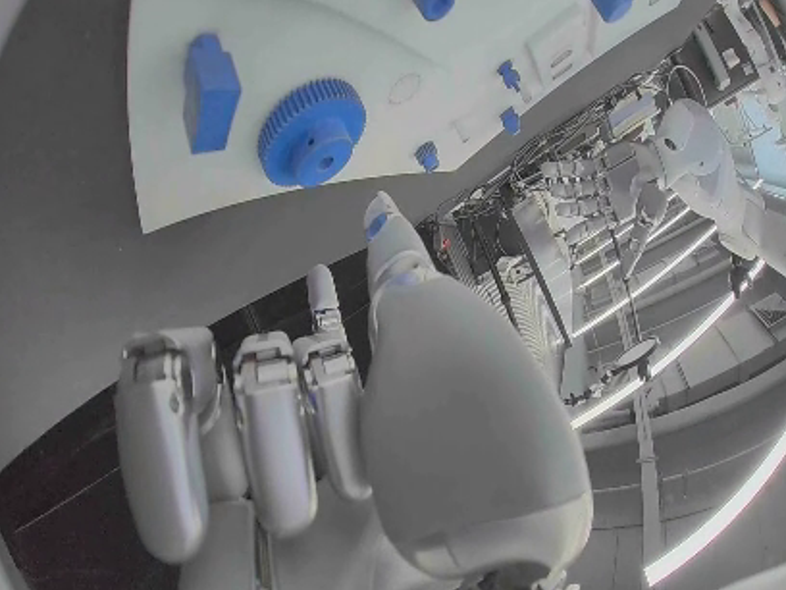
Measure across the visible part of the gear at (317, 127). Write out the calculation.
True size ~ 5.5 cm
Opposite edges: (268, 177), (354, 91)
Size in the image = sqrt((354 - 268)**2 + (177 - 91)**2) = 122 px
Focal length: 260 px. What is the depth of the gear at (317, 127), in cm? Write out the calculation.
Distance from the camera = focal length * true size / size in the image = 260 * 5.5 / 122 = 11.7 cm
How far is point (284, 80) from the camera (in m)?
0.09
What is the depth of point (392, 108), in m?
0.15
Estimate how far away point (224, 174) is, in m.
0.11
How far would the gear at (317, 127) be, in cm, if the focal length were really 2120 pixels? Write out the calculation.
Distance from the camera = focal length * true size / size in the image = 2120 * 5.5 / 122 = 95.6 cm
